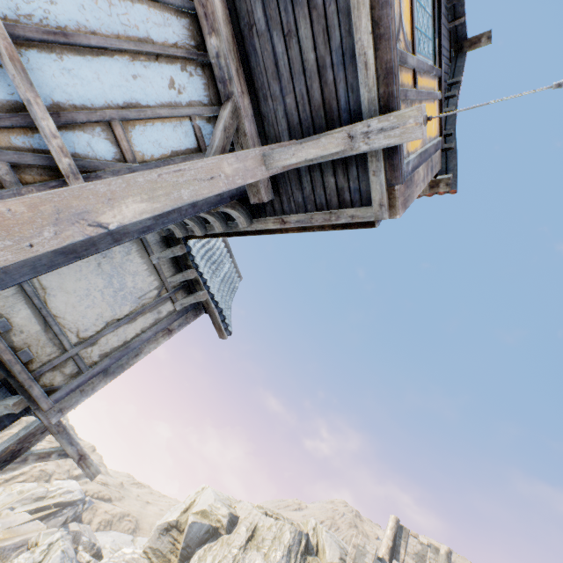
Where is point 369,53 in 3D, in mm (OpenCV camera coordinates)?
(755, -1969, 2428)

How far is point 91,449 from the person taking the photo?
66.8m

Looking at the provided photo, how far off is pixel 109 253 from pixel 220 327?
2499 millimetres

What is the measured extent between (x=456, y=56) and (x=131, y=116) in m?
7.30

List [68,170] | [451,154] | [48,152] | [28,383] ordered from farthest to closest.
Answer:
[451,154]
[28,383]
[48,152]
[68,170]

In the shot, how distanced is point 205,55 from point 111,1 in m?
0.96

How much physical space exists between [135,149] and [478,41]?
298 inches

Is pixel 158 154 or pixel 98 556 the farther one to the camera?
pixel 98 556

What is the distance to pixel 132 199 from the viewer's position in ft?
5.40

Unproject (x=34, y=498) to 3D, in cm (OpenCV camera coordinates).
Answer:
(-2665, 2342, 3041)

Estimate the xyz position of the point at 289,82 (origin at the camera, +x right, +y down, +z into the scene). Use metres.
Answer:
(0.09, -2.08, 2.93)

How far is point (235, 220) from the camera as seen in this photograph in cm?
428

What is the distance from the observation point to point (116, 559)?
27672mm

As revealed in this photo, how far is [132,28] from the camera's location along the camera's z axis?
253 cm

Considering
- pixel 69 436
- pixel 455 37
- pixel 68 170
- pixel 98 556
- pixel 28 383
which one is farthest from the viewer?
pixel 98 556

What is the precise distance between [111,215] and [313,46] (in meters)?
2.50

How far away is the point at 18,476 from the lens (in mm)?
36094

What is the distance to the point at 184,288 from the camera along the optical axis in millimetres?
5738

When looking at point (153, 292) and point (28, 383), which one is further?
point (153, 292)

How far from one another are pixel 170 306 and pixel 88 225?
425 cm

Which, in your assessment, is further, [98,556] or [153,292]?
[98,556]

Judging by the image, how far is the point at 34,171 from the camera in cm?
204

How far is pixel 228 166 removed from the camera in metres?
2.22
